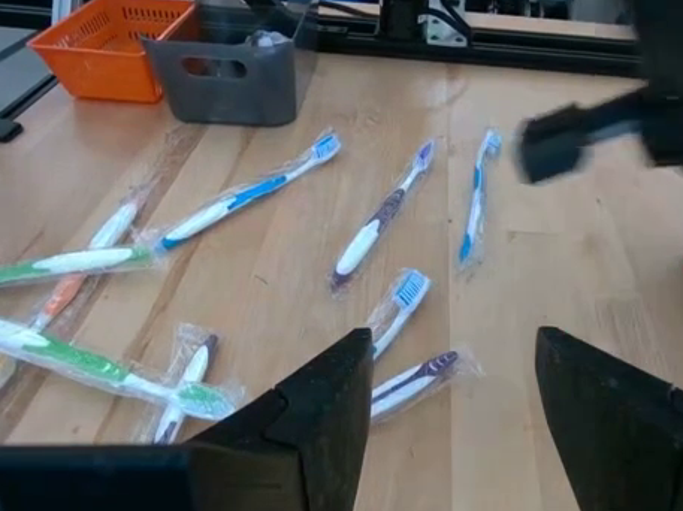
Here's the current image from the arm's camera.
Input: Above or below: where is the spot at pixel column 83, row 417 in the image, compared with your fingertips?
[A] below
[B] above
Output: [A] below
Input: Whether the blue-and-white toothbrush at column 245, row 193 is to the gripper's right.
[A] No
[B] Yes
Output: [A] No
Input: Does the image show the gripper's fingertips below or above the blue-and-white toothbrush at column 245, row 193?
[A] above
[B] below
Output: [B] below
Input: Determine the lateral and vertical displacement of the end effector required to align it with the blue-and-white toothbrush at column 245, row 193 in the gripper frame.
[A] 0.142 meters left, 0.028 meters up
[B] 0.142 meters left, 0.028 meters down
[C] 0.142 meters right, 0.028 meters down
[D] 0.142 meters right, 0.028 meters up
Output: [B] 0.142 meters left, 0.028 meters down
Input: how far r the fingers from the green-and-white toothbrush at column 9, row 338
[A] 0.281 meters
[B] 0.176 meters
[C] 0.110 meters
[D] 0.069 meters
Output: [A] 0.281 meters
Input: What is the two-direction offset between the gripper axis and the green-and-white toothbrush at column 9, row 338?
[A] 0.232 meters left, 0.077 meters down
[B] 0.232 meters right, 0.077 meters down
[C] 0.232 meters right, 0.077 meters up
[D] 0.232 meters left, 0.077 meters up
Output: [A] 0.232 meters left, 0.077 meters down
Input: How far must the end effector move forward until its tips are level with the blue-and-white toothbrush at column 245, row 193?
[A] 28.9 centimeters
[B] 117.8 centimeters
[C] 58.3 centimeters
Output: [A] 28.9 centimeters
